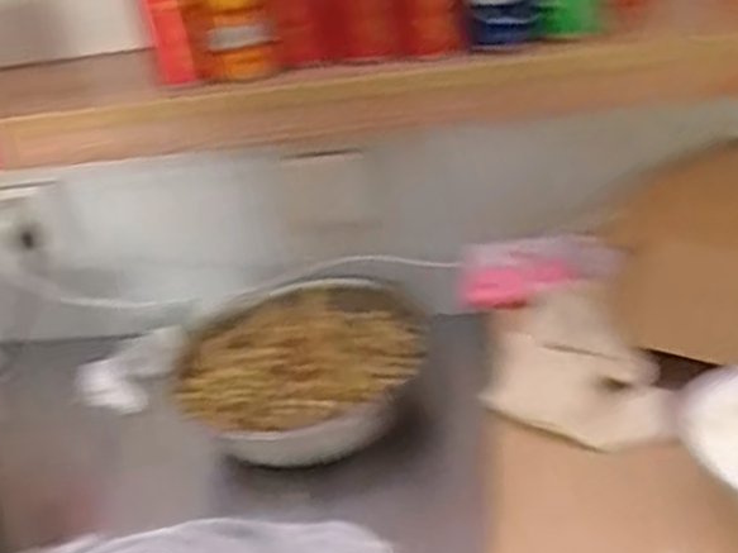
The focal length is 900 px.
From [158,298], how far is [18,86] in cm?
34.3

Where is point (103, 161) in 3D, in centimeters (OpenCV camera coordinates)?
(-28.4, -12.3, 96.7)

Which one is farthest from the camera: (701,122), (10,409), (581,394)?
(10,409)

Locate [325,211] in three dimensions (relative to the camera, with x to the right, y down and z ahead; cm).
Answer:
(-4.9, -7.4, 103.8)

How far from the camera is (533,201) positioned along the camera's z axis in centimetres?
99.2

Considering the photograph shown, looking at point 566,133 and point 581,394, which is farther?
point 566,133

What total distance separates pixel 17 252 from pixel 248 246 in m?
0.273

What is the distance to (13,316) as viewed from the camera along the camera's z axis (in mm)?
1127

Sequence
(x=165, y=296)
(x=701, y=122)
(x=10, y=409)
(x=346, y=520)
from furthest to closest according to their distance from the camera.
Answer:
(x=165, y=296)
(x=10, y=409)
(x=701, y=122)
(x=346, y=520)

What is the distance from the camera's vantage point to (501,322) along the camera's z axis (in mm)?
827

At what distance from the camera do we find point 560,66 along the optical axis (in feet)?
2.916

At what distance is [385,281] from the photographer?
0.985 m

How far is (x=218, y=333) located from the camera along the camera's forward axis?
93.5 centimetres

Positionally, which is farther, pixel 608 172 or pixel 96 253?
pixel 96 253

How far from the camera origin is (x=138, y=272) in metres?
1.092

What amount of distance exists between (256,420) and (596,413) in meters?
0.310

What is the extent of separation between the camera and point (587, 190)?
3.180ft

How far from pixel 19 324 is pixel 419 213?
1.697ft

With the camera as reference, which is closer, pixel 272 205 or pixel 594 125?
pixel 594 125

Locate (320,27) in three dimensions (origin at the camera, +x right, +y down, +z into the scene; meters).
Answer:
(-0.048, -0.251, 0.903)

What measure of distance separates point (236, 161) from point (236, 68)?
0.349ft

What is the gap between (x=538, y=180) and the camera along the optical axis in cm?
97.5

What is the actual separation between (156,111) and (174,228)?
0.528ft
